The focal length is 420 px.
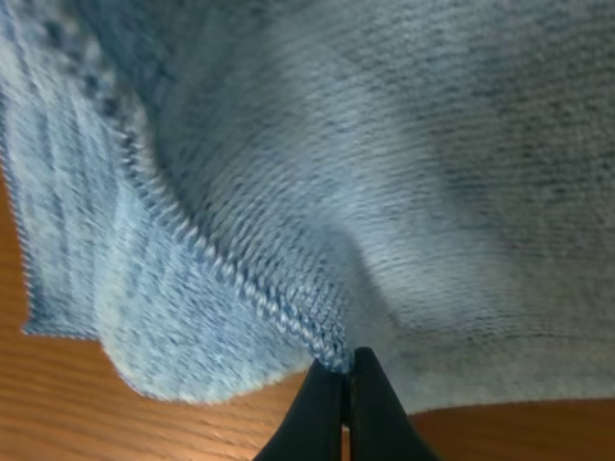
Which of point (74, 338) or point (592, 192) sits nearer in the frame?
point (592, 192)

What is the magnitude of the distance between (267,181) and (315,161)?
0.051 ft

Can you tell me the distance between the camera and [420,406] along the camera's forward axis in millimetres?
123

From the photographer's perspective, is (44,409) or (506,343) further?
(44,409)

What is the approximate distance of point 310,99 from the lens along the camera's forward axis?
123mm

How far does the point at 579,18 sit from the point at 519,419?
0.12 m

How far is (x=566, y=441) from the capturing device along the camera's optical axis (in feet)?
0.39

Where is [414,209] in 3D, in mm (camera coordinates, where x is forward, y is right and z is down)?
(121, 32, -6)

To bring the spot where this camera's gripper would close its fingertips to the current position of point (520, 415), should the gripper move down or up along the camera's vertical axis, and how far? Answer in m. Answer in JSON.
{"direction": "down", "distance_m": 0.023}

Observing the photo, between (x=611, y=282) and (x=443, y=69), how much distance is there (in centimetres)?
7.7

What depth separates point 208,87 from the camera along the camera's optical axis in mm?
125

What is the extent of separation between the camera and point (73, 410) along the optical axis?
0.14 meters

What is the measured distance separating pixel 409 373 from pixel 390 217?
47 mm

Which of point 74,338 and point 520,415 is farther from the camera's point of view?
point 74,338

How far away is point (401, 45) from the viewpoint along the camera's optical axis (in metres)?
0.12

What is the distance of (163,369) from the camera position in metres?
0.13

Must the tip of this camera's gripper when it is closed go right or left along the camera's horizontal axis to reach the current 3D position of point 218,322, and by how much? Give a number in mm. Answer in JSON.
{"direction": "left", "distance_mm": 34}

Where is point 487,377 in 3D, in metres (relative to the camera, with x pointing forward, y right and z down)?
(0.121, 0.054, 0.044)

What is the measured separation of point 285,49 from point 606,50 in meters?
0.09

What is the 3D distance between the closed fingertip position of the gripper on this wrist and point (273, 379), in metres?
0.04

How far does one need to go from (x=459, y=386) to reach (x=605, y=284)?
0.168ft

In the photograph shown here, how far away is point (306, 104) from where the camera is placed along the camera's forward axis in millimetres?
123

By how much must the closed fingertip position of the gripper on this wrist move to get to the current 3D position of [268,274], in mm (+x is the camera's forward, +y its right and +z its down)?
(28, -18, -22)

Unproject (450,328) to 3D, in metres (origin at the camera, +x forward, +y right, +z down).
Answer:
(0.120, 0.043, 0.029)

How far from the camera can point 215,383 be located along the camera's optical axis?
0.438ft
